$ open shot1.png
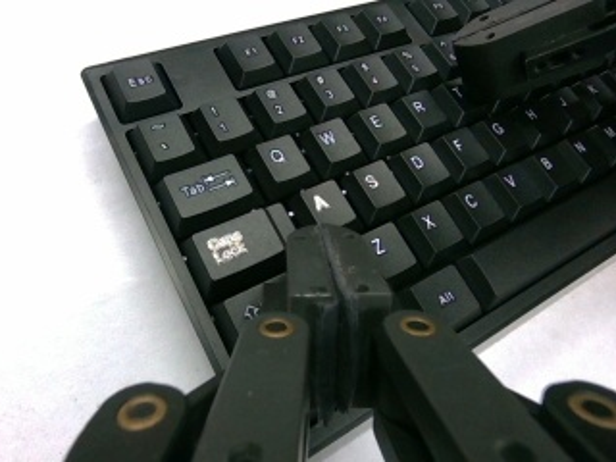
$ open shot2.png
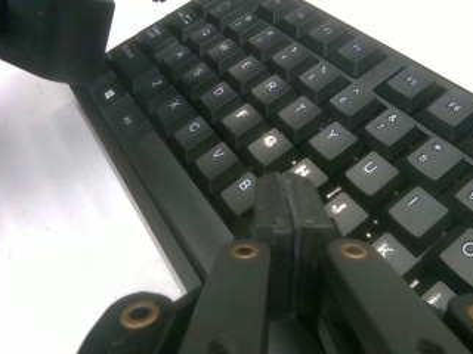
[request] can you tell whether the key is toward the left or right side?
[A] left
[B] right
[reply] [B]
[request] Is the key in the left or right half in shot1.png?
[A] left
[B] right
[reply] [A]
